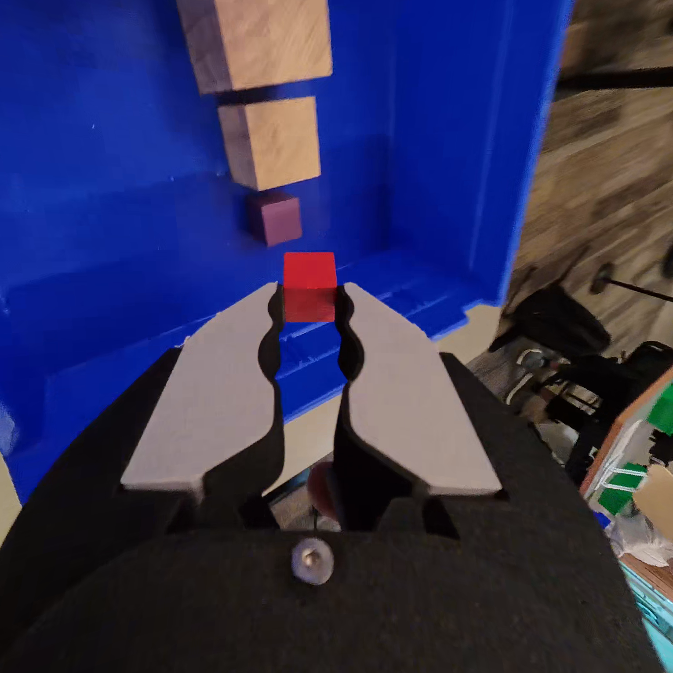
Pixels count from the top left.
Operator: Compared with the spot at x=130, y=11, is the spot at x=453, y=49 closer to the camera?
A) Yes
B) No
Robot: B
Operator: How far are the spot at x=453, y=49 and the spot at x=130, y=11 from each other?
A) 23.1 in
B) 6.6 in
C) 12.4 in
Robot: B
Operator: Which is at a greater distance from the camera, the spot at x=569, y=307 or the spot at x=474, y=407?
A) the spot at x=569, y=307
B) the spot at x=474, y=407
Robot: A
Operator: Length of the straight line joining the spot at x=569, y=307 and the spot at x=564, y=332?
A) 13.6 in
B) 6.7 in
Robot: B
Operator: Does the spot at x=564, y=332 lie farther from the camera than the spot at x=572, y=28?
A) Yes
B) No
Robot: A
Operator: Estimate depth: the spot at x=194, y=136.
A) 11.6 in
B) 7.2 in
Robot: B
